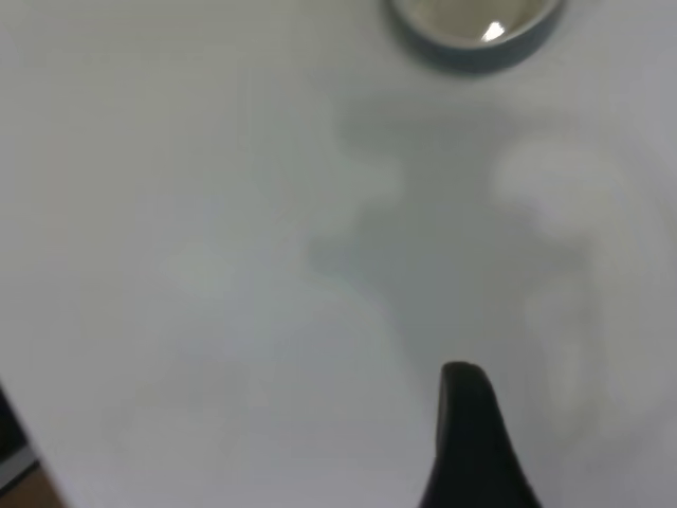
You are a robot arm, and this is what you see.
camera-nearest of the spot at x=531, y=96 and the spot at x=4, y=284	The spot at x=531, y=96
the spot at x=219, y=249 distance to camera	406 mm
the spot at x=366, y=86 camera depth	375 mm
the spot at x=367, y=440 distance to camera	411 mm
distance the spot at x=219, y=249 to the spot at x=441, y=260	138 mm
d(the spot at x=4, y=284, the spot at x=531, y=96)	355 mm
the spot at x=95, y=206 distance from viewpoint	416 mm
